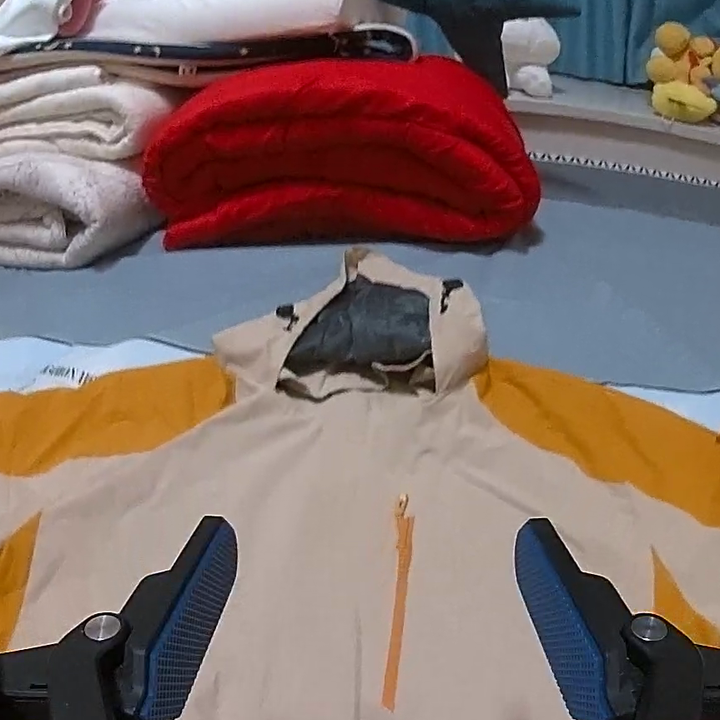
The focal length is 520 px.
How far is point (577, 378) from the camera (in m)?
0.461
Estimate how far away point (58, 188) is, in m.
0.676
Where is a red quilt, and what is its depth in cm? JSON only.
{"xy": [347, 156], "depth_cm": 62.9}
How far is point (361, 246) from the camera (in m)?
0.672
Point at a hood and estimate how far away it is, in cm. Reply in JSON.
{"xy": [364, 331], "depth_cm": 45.7}
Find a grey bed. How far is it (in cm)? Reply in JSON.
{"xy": [664, 298], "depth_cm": 58.8}
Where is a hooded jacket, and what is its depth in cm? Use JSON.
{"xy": [339, 573], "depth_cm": 32.7}
